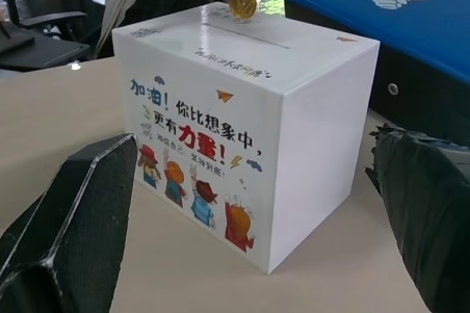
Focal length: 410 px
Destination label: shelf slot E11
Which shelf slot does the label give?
Slot E11

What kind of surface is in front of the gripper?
It is a plain, light beige tabletop.

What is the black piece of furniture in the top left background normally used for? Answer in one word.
Sitting

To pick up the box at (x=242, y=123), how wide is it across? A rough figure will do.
20 centimeters

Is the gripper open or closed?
It is open

